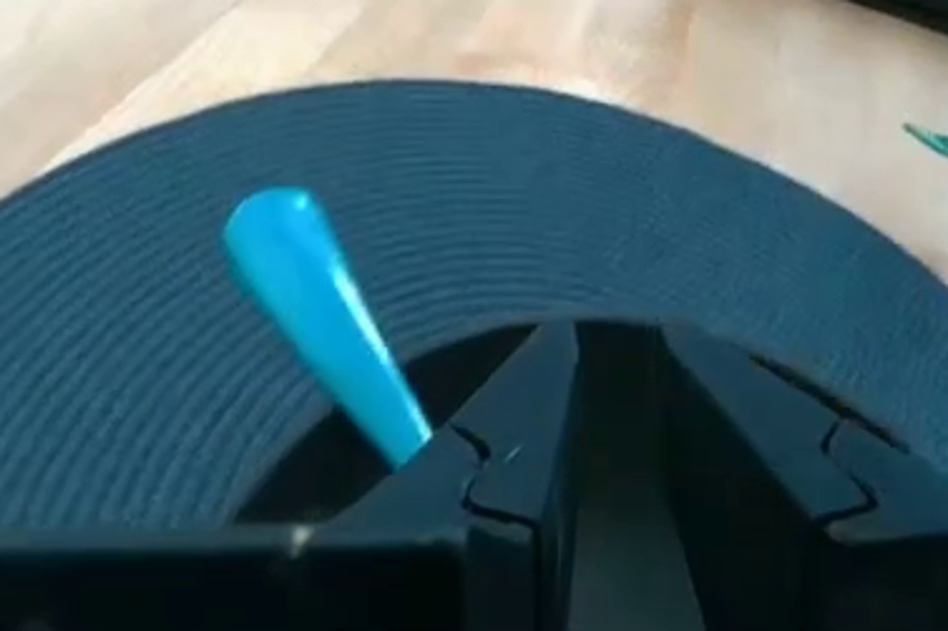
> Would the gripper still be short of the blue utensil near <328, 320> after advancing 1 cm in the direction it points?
yes
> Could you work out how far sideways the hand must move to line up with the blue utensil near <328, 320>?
4.4 cm left
